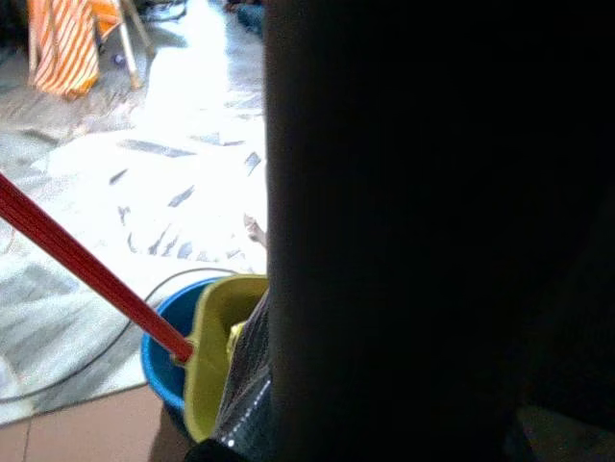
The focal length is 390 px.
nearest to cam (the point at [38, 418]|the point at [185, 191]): The point at [38, 418]
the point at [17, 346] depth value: 0.91 m
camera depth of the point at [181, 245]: 1.20 m
